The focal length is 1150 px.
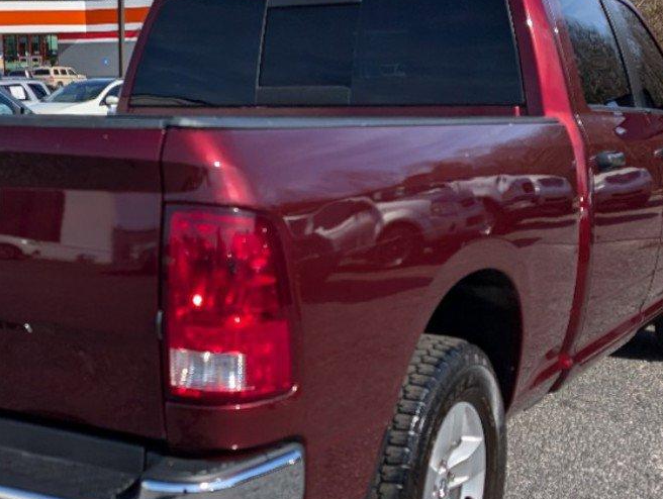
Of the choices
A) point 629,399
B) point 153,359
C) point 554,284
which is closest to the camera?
point 153,359

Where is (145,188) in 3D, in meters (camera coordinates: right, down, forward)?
(-0.37, -0.12, 2.25)

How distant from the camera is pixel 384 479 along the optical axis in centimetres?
285

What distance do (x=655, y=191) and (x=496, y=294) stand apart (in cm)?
172

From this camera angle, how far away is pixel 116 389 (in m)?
2.34

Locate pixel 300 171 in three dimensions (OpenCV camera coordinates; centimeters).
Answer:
(-7, -17, 244)

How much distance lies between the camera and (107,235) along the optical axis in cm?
229

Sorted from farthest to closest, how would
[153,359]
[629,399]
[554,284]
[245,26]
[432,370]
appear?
[629,399] > [245,26] > [554,284] > [432,370] > [153,359]

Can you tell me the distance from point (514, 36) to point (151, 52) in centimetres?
155

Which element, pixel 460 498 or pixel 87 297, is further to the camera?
pixel 460 498

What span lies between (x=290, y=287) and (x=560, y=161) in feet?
5.70

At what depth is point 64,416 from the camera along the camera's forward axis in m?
2.41

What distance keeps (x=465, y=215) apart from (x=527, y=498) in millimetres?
1734

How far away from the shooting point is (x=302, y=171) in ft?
8.03

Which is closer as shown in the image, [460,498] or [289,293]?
[289,293]

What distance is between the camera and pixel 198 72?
469 centimetres

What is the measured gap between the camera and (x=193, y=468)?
2.28m

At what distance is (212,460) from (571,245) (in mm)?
1965

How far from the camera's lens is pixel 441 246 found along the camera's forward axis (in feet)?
9.78

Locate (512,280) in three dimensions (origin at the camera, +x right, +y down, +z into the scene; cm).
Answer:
(52, 9, 347)

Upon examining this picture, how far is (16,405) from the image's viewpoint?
2463 mm

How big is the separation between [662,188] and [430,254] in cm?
242

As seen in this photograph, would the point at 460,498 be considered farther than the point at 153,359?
Yes
